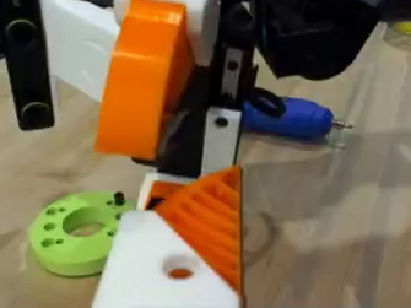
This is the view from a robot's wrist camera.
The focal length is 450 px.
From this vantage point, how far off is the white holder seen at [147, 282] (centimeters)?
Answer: Somewhere near 12.9 centimeters.
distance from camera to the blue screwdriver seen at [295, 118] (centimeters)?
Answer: It's about 50.1 centimeters away.
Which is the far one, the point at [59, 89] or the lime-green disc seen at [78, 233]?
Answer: Farther: the point at [59, 89]
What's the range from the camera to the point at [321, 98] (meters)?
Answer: The point at [321, 98] sits about 0.613 meters away.
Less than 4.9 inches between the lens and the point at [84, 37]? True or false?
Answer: False
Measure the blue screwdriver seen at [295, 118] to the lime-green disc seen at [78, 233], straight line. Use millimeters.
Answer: I get 260 millimeters.
